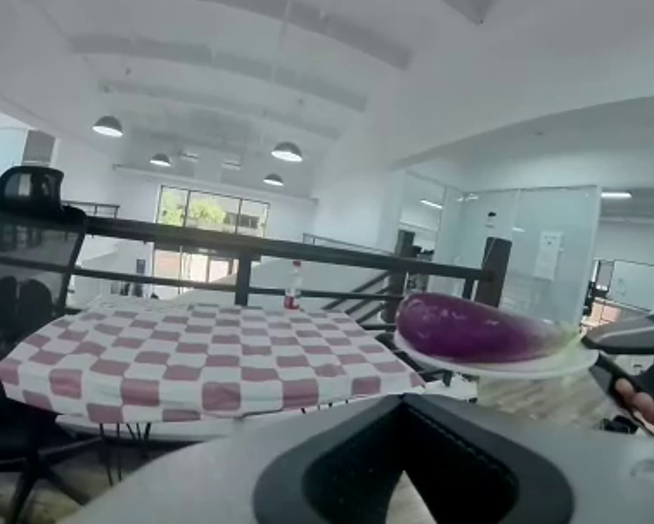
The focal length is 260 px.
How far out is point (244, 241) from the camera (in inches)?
47.70

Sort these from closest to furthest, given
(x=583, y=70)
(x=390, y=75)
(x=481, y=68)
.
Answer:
(x=583, y=70) → (x=481, y=68) → (x=390, y=75)

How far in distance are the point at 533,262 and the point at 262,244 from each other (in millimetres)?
3700

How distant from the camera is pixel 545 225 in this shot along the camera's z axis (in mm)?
2878

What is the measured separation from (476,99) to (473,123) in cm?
26.7

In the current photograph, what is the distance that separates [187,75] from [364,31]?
10.422 ft

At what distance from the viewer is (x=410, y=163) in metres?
3.242

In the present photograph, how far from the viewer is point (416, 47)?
9.657 ft

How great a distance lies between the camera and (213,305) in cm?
109.7

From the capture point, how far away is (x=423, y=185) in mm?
4540

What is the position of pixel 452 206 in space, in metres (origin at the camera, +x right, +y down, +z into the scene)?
(2.358, -1.103, 4.570)

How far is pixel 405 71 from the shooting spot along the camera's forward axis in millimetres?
3258

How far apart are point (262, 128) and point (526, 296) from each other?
19.593 ft

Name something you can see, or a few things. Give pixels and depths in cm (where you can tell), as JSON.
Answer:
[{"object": "checkered table", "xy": [189, 351], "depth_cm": 69.5}, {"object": "eggplant", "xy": [471, 327]}]

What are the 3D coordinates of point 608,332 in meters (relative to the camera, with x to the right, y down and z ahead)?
(0.222, 0.058, 0.129)

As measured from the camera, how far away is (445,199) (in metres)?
4.544

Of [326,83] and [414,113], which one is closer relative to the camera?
[414,113]

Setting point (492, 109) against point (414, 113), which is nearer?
point (492, 109)
